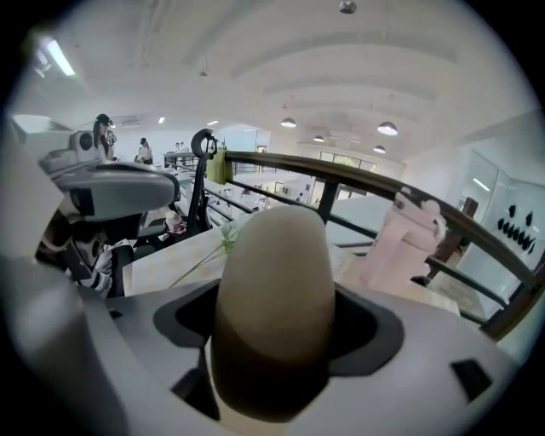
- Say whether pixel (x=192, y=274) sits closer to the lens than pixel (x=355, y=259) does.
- Yes
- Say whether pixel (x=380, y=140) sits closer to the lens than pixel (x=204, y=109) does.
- No
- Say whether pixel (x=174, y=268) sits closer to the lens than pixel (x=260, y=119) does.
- Yes
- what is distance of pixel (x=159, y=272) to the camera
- Roughly 25.9 centimetres
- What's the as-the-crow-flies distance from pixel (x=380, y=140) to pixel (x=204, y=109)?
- Roughly 699.3 centimetres
